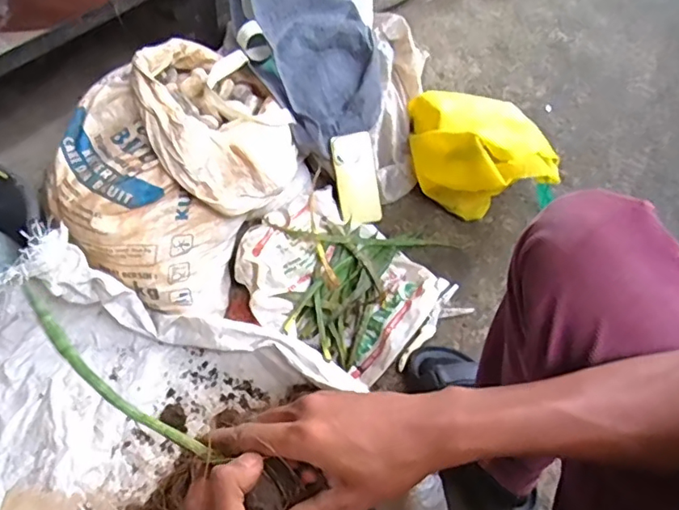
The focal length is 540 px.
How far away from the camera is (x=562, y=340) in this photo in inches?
15.77

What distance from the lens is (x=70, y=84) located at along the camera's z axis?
1.158m

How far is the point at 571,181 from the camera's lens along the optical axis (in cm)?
110.8

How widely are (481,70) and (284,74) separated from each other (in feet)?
1.698

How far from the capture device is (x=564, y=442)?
0.328 m

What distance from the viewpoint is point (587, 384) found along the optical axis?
0.345 meters

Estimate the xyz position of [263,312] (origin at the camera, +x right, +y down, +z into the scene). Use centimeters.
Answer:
(-12.5, 9.5, 87.9)

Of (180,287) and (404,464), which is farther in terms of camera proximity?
(180,287)

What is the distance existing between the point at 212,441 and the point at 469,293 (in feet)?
2.281

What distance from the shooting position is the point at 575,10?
138.2 cm

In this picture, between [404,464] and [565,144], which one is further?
[565,144]

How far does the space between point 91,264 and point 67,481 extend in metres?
0.312

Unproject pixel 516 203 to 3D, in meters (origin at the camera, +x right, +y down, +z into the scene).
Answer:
(0.335, -0.097, 1.058)

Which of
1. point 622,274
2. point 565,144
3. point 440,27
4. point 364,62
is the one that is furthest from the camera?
point 440,27

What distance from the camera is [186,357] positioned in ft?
2.824

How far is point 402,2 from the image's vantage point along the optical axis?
135.7 cm

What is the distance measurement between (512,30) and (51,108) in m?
1.070

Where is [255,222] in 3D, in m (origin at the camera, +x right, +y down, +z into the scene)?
(-0.149, -0.057, 0.937)

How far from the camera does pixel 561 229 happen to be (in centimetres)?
41.2

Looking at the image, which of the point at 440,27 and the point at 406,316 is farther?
the point at 440,27

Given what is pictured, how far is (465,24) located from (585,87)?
0.312 m

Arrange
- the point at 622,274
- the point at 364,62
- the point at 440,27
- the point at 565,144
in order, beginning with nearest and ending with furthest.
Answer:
the point at 622,274 → the point at 364,62 → the point at 565,144 → the point at 440,27

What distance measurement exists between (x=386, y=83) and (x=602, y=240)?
0.747 meters
